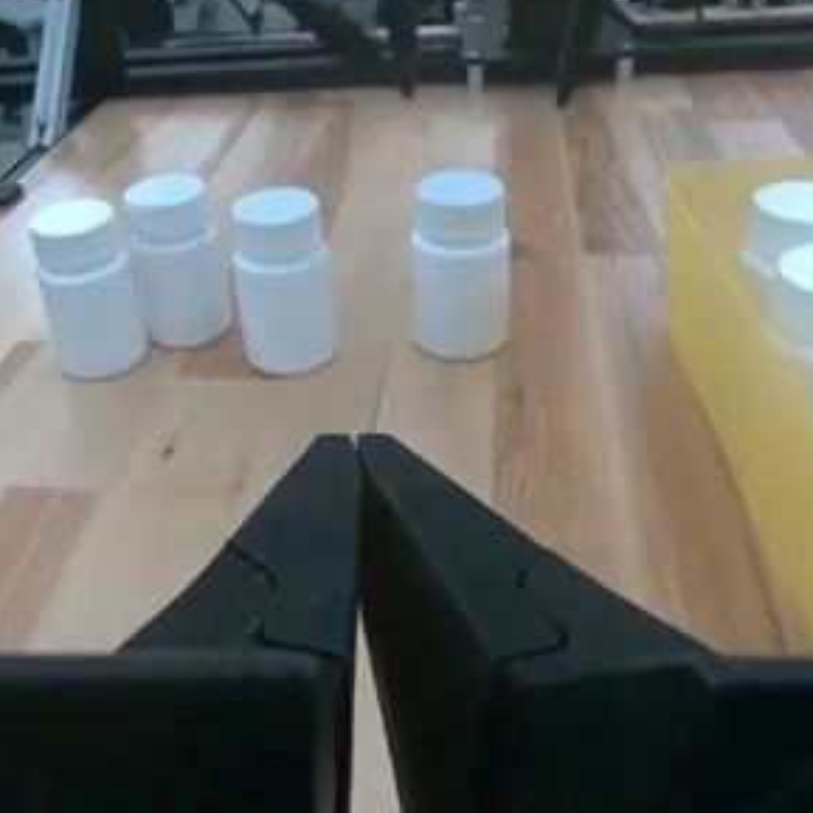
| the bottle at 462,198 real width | 39 mm |
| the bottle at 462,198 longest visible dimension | 76 mm |
